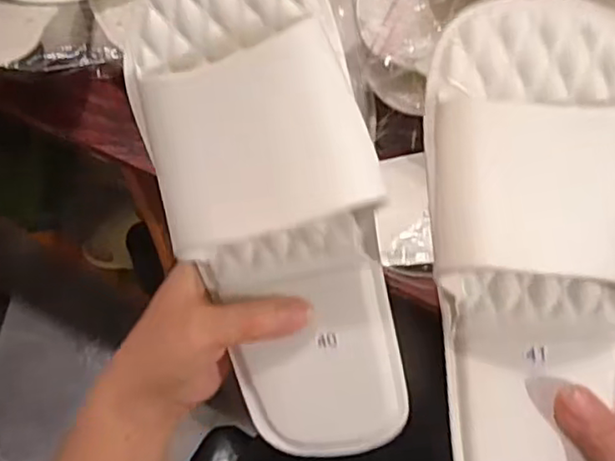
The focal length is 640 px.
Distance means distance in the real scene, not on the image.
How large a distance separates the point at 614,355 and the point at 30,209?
1.068 meters

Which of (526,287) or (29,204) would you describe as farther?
(29,204)

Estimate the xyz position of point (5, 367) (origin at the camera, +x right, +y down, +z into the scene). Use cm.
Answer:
(-55.7, 25.2, 115.7)

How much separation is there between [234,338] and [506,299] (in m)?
0.140

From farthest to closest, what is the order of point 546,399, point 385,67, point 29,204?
1. point 29,204
2. point 385,67
3. point 546,399

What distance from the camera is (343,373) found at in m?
0.338

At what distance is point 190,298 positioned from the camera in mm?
338

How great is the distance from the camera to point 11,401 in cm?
116.1

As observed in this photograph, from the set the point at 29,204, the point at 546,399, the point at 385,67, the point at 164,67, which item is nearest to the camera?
the point at 164,67

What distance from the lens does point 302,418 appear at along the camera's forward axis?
0.352 metres

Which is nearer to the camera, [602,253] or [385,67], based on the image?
[602,253]

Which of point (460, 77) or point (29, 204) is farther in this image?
point (29, 204)

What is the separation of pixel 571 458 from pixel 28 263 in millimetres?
1066

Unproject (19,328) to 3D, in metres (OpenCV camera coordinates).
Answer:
(-0.538, 0.182, 1.170)

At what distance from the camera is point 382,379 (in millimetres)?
339

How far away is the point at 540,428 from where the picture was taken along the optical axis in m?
0.340

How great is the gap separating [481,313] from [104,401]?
0.687ft

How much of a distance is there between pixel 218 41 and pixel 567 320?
0.738ft

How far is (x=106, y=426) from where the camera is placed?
1.159ft

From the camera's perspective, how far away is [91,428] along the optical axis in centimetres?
35.1

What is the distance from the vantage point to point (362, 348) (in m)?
0.334

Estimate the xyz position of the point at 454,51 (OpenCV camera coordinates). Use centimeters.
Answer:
(7.4, -9.1, 32.2)

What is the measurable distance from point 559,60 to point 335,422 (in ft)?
0.715
